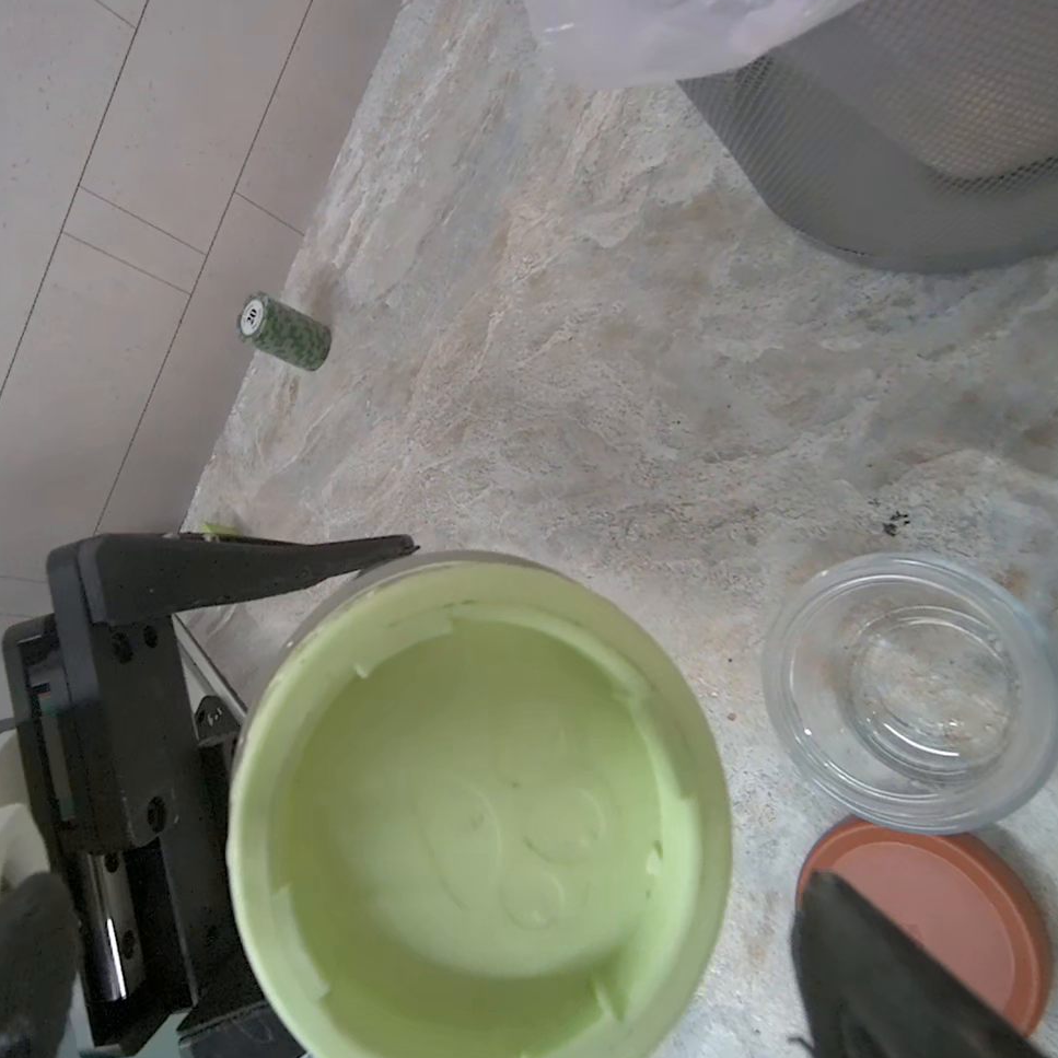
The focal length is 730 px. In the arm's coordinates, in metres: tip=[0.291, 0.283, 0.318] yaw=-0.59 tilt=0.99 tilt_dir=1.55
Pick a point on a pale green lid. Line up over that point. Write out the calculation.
Pale green lid: at (478, 836)
Going straight down, the gripper lands at: (574, 871)
Offset right in the picture: about -0.013 m
Offset up in the picture: about 0.005 m
Picture right, in the arm's axes = (cos(yaw), sin(yaw)) = (cos(-0.59), sin(-0.59)) = (0.831, -0.556)
Picture up, in the arm's axes = (-sin(yaw), cos(yaw)) = (0.556, 0.831)
Move = offset right * picture right + offset up * picture up = -0.013 * (0.831, -0.556) + 0.005 * (0.556, 0.831) = (-0.008, 0.011) m
New position = tip + move = (0.291, 0.283) + (-0.008, 0.011) = (0.283, 0.294) m
Length of the move = sqrt((-0.008)^2 + 0.011^2) = 0.014 m
Lined up before the move (within 0.02 m)? 0.014 < 0.02, so yes
